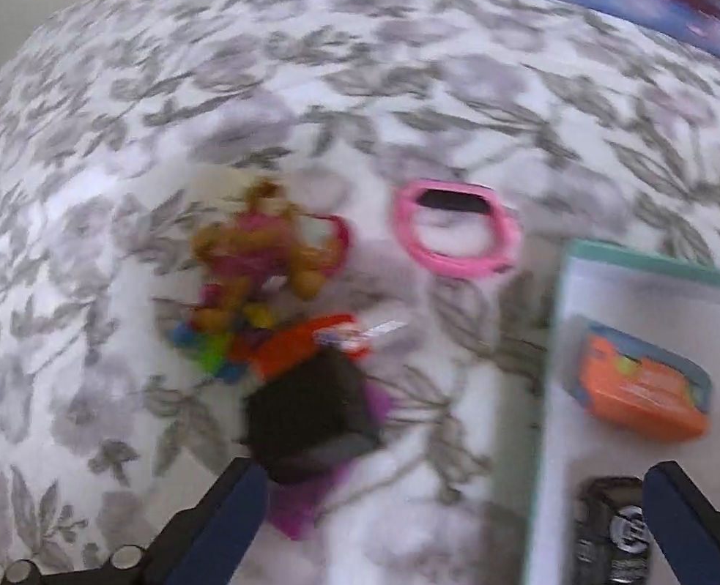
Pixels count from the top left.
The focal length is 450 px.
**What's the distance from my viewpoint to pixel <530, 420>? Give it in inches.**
7.4

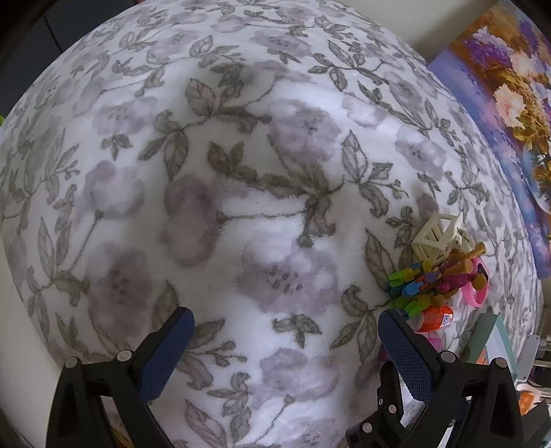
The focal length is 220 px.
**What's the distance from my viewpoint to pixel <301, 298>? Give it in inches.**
5.8

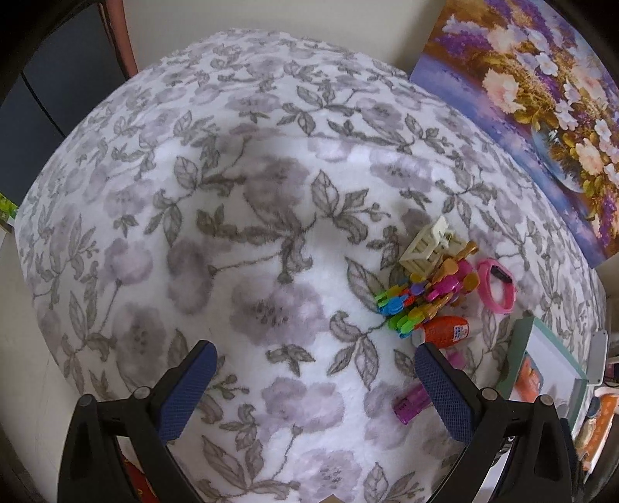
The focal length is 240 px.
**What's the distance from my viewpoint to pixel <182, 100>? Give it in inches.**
9.3

